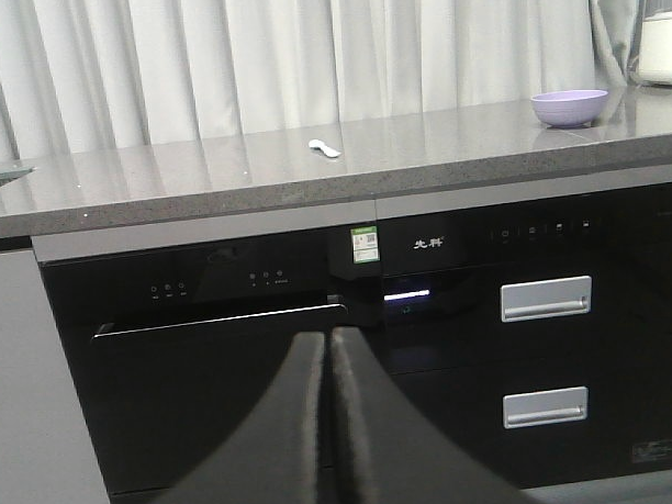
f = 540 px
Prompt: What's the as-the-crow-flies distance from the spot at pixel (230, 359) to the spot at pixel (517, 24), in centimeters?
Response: ~113.3 cm

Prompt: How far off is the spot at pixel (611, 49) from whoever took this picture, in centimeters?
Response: Close to 146.5 cm.

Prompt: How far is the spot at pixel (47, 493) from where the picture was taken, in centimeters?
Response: About 108.8 cm.

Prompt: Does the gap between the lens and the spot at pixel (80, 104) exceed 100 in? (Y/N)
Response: N

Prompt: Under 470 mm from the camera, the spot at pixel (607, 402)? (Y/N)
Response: N

